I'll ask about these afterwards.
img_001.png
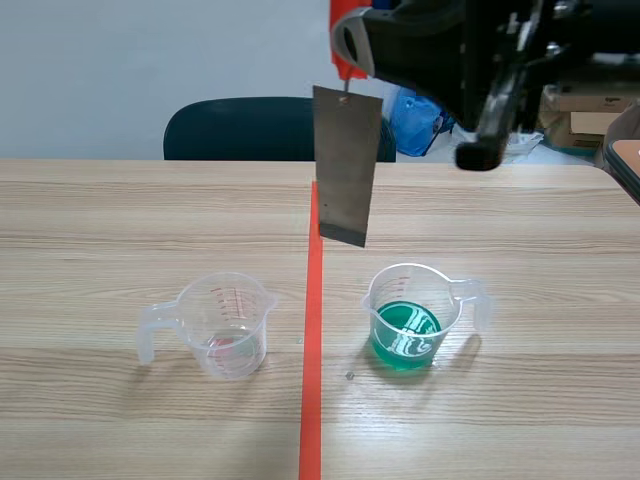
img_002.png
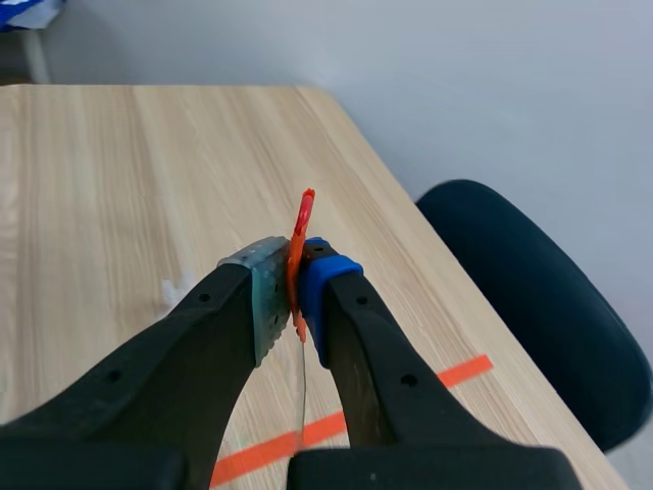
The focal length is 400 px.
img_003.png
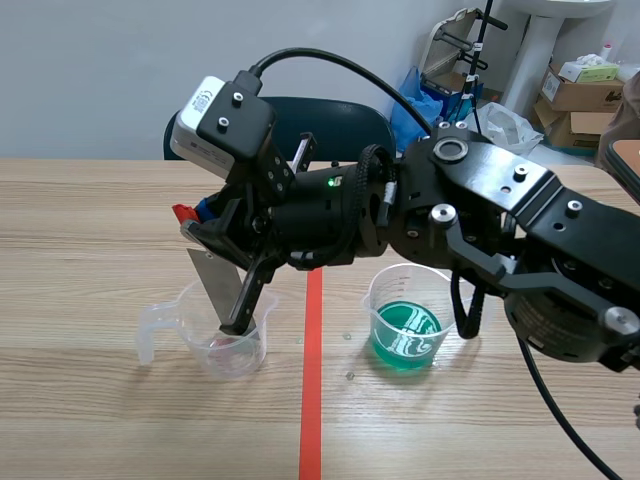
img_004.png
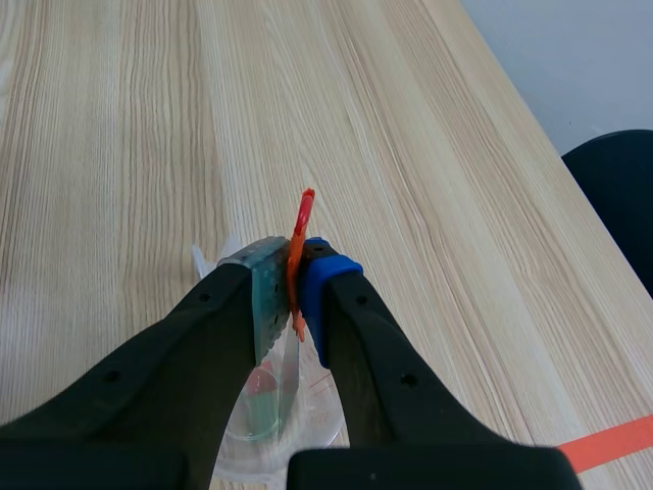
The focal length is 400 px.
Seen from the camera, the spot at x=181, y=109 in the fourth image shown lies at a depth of 38.0 centimeters.
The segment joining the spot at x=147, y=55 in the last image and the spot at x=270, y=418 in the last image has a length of 37.4 centimeters.
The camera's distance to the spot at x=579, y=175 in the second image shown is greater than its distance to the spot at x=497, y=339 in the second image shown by 36.4 centimeters.
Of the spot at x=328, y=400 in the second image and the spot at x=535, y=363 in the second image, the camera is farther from the spot at x=535, y=363 in the second image.
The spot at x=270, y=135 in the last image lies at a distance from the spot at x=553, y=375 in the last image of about 32.6 centimeters.
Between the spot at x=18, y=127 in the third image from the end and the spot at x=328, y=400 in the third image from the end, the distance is 59.8 centimeters.
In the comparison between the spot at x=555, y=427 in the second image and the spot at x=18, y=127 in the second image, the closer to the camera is the spot at x=555, y=427 in the second image.
